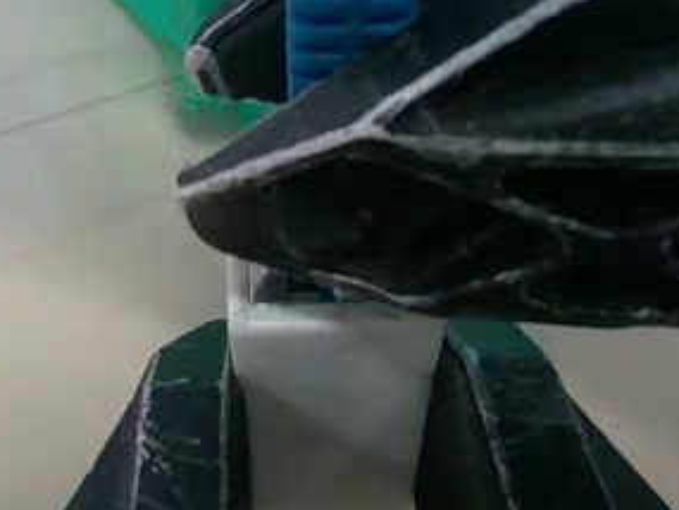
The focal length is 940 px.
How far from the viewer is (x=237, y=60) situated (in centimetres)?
7.5

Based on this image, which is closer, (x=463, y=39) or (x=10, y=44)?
(x=463, y=39)

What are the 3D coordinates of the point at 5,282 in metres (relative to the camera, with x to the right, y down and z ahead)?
(-0.052, 0.004, 0.143)

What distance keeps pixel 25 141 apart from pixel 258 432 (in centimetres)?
11.4

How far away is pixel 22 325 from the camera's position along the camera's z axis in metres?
0.14

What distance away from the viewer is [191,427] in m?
0.07

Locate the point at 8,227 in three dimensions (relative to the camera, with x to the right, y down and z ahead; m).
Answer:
(-0.056, -0.005, 0.155)

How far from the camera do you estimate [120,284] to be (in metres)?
0.14

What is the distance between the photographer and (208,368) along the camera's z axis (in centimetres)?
7.5

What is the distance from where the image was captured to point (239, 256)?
67 millimetres

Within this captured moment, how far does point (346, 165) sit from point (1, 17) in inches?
7.10

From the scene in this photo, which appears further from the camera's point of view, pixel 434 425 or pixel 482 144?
pixel 434 425

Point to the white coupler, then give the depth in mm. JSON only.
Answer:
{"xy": [334, 382], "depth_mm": 79}

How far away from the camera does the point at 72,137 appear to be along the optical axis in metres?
0.18

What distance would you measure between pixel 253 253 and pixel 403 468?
29mm

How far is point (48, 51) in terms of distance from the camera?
0.20 metres
